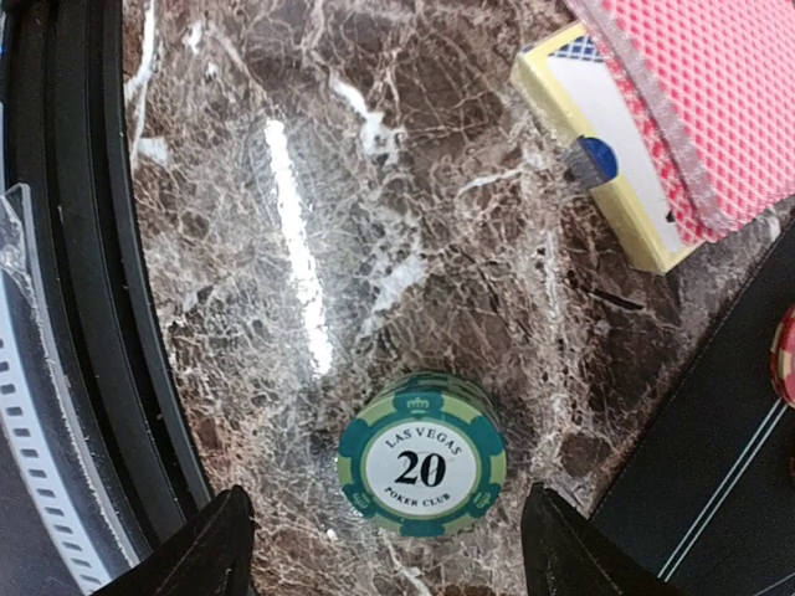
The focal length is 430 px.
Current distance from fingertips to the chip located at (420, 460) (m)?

0.017 m

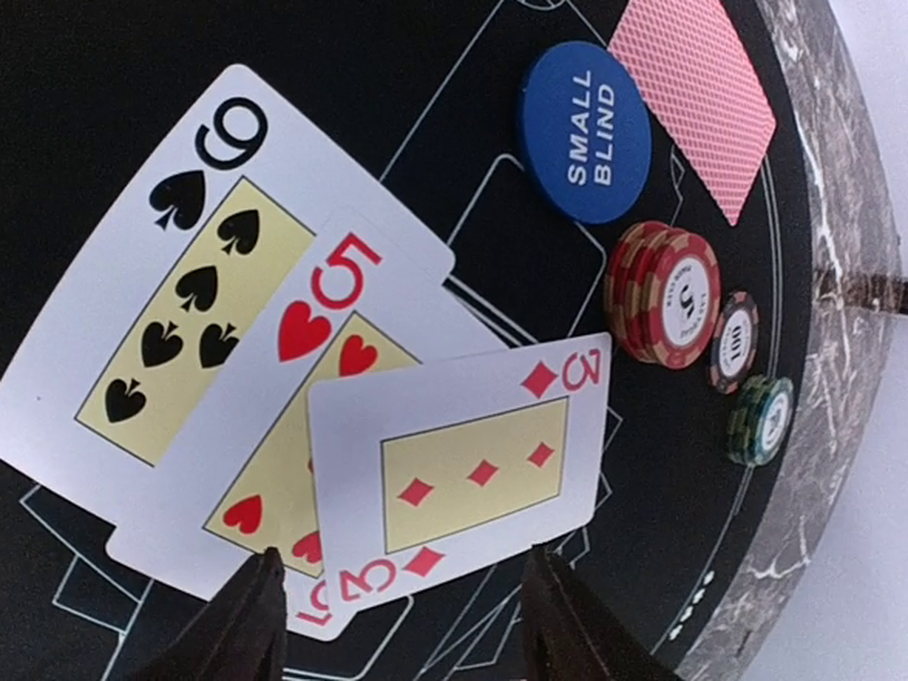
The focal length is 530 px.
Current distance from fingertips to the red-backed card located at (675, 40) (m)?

0.174 m

